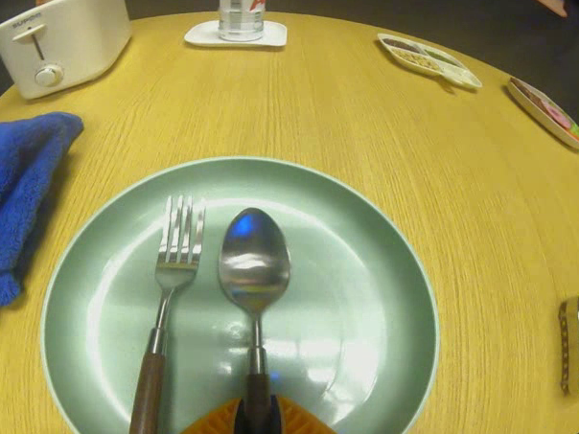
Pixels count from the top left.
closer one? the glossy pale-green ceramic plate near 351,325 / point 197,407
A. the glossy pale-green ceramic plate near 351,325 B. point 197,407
B
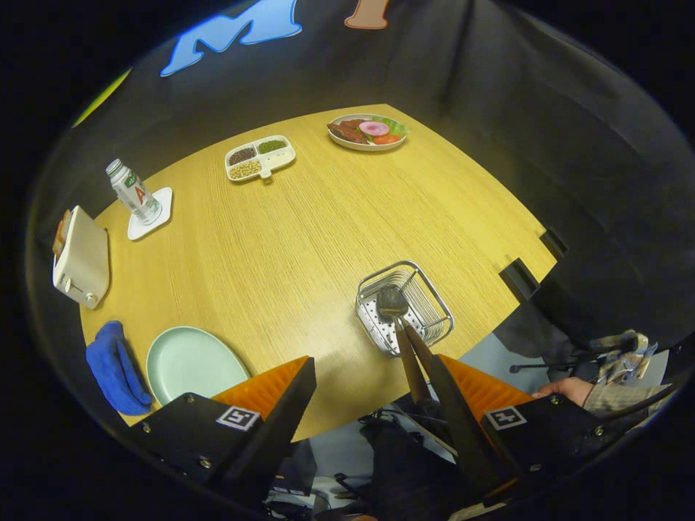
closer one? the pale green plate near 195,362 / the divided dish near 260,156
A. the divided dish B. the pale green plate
B
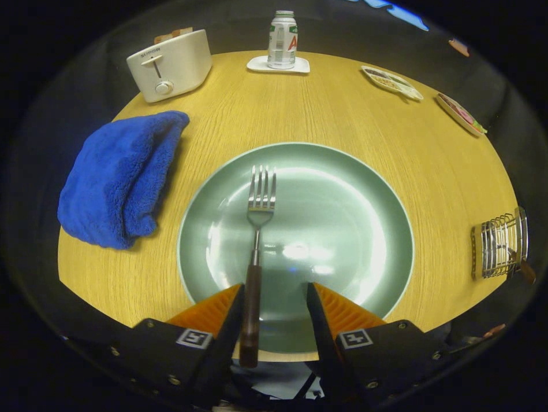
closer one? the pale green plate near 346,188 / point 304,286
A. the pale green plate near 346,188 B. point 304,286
B
